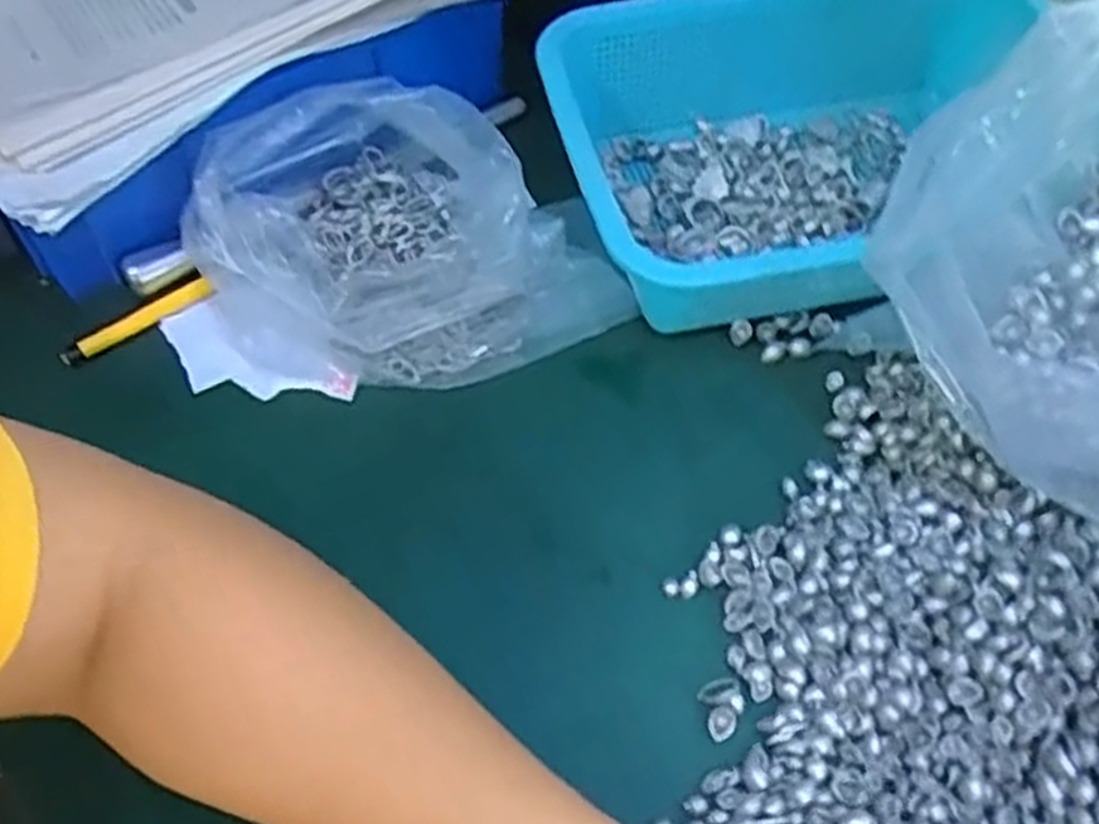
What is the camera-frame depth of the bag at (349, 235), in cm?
48.3
